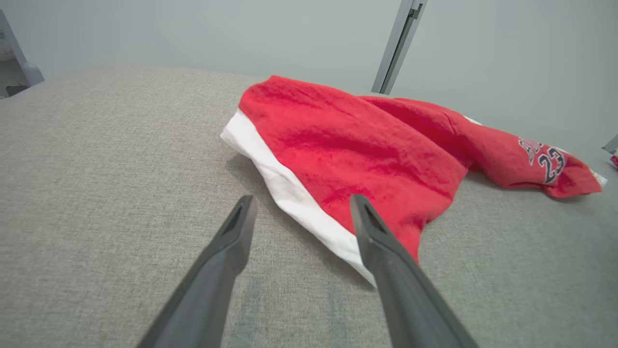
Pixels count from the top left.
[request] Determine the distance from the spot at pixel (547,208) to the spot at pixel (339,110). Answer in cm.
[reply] 24.6 cm
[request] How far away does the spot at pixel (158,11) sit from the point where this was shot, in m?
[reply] 0.533 m
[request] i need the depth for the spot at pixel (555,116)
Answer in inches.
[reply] 31.2 in
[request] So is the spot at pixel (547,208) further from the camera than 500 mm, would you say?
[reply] no
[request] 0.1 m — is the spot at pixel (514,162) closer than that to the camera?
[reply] no
